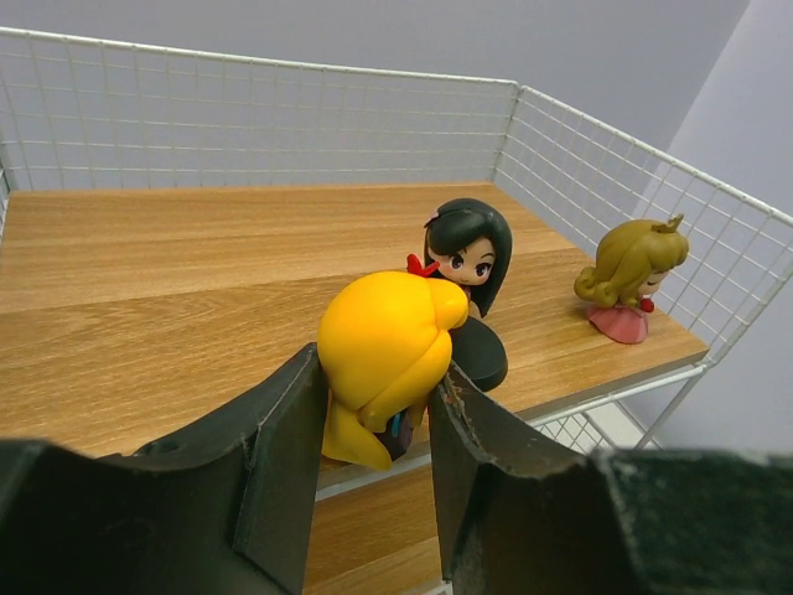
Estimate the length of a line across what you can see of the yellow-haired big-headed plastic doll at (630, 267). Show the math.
True span ≈ 5.5 cm
Opposite edges: (599, 330), (655, 220)
Span in pixels = √((655 - 599)² + (330 - 220)²) = 123 px
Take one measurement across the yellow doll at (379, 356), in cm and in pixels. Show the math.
True span ≈ 5.4 cm
Opposite edges: (341, 461), (410, 274)
Span in pixels = √((410 - 341)² + (461 - 274)²) = 199 px
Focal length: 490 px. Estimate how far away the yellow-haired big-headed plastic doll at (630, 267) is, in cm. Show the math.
Distance from the camera = focal length × true span / span in pixels = 490 × 5.5 / 123 = 21.9 cm
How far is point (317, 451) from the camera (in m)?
0.129
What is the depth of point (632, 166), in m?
0.261
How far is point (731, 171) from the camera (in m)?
0.665
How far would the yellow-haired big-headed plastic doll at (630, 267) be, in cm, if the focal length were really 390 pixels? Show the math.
Distance from the camera = focal length × true span / span in pixels = 390 × 5.5 / 123 = 17.4 cm
